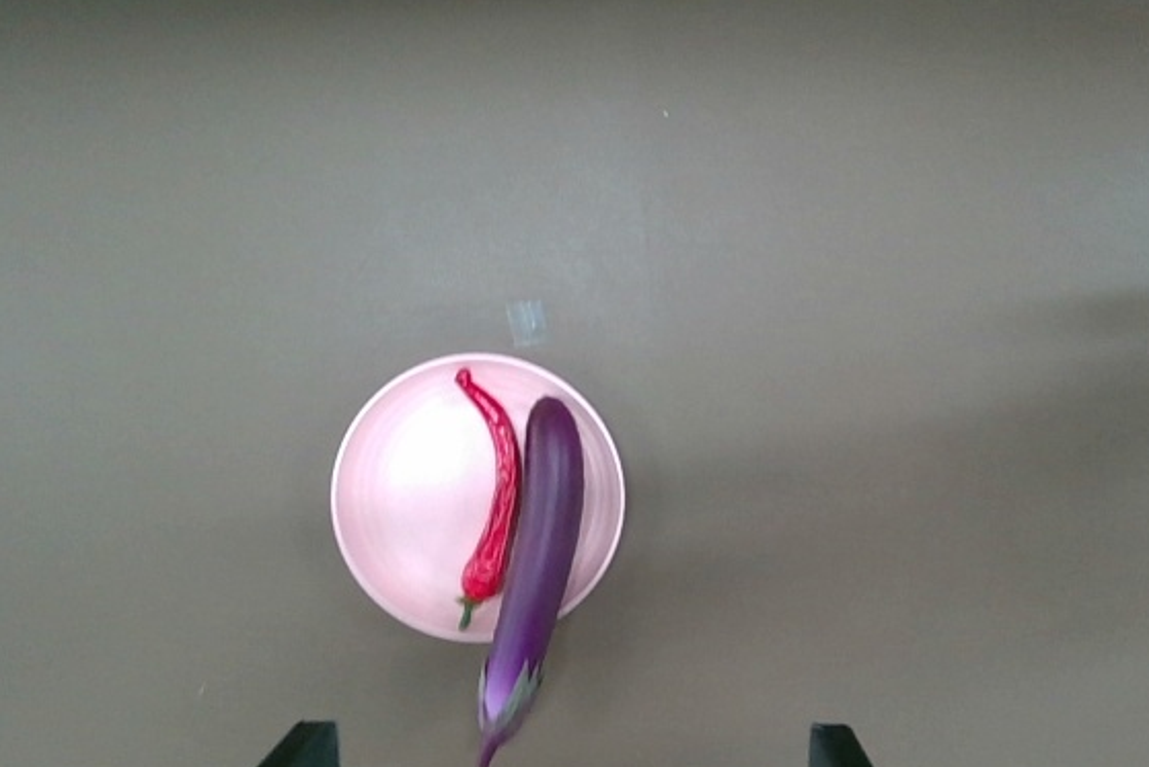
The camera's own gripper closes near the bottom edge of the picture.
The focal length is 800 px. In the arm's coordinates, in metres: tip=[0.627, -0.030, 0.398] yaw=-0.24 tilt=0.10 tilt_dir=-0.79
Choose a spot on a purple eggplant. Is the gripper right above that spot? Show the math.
Purple eggplant: at (553, 453)
Spot straight below the gripper: (564, 461)
Error right in the image ≈ -0.007 m
Error up in the image ≈ 0.006 m
Image right, in the arm's axes = (cos(yaw), sin(yaw)) = (cos(-0.24), sin(-0.24)) = (0.971, -0.238)
Image up, in the arm's axes = (-sin(yaw), cos(yaw)) = (0.238, 0.971)
Move = error right × image right + error up × image up = -0.007 × (0.971, -0.238) + 0.006 × (0.238, 0.971) = (-0.005, 0.007) m
Goal = tip + move = (0.627, -0.030) + (-0.005, 0.007) = (0.622, -0.023) m
Length of the move = √((-0.005)² + 0.007²) = 0.009 m
Lined up (within 0.02 m)? 0.009 < 0.02, so yes
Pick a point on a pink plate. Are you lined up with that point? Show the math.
Pink plate: at (418, 467)
Spot straight below the gripper: (564, 461)
Error right in the image ≈ -0.102 m
Error up in the image ≈ -0.008 m
Image right, in the arm's axes = (cos(yaw), sin(yaw)) = (cos(-0.24), sin(-0.24)) = (0.971, -0.238)
Image up, in the arm's axes = (-sin(yaw), cos(yaw)) = (0.238, 0.971)
Move = error right × image right + error up × image up = -0.102 × (0.971, -0.238) + (-0.008) × (0.238, 0.971) = (-0.101, 0.017) m
Goal = tip + move = (0.627, -0.030) + (-0.101, 0.017) = (0.526, -0.013) m
Length of the move = √((-0.101)² + 0.017²) = 0.102 m
Lined up (within 0.02 m)? 0.102 ≥ 0.02, so no
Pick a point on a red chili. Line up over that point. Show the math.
Red chili: at (486, 570)
Spot straight below the gripper: (564, 461)
Error right in the image ≈ -0.056 m
Error up in the image ≈ -0.078 m
Image right, in the arm's axes = (cos(yaw), sin(yaw)) = (cos(-0.24), sin(-0.24)) = (0.971, -0.238)
Image up, in the arm's axes = (-sin(yaw), cos(yaw)) = (0.238, 0.971)
Move = error right × image right + error up × image up = -0.056 × (0.971, -0.238) + (-0.078) × (0.238, 0.971) = (-0.073, -0.062) m
Goal = tip + move = (0.627, -0.030) + (-0.073, -0.062) = (0.554, -0.092) m
Length of the move = √((-0.073)² + (-0.062)²) = 0.096 m
Lined up already (within 0.02 m)? 0.096 ≥ 0.02, so no
